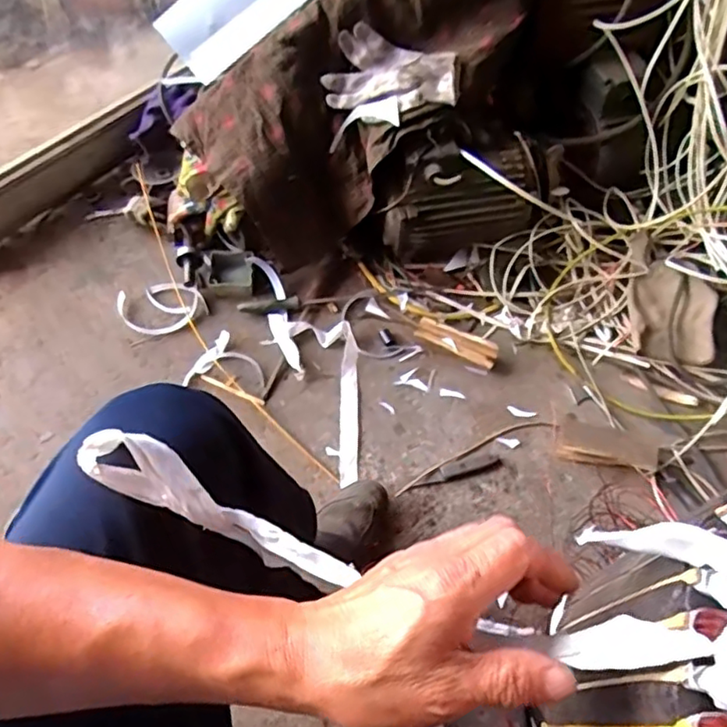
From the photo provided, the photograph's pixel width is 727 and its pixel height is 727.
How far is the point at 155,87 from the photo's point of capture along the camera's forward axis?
1.07m

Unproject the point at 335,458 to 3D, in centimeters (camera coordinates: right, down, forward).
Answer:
(-4.2, 13.9, 90.7)

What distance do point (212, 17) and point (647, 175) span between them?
2.407 ft

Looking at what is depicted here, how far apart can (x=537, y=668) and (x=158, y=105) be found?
1100mm

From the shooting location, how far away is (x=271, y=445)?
920 mm

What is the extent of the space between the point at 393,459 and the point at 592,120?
0.62m

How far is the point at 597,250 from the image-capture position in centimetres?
102.1

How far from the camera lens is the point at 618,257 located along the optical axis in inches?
40.74

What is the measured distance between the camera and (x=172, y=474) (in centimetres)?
38.5

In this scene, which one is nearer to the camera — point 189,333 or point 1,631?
point 1,631

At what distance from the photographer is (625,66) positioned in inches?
36.65

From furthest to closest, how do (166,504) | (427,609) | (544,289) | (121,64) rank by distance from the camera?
(121,64) → (544,289) → (166,504) → (427,609)

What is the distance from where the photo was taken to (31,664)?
0.28m

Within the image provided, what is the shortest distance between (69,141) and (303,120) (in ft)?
1.49

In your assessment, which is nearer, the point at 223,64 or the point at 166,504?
the point at 166,504

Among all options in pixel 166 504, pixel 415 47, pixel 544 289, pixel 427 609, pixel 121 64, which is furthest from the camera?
pixel 121 64

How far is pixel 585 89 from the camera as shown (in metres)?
0.96

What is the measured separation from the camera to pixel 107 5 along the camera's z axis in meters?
1.21

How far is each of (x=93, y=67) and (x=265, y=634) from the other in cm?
136.0

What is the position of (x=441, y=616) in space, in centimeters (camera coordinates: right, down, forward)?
(3.4, 11.0, 27.0)

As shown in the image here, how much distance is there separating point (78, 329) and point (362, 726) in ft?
2.96

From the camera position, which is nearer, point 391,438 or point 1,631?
point 1,631

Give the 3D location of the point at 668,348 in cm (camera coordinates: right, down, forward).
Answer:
(46.9, -2.3, 95.1)
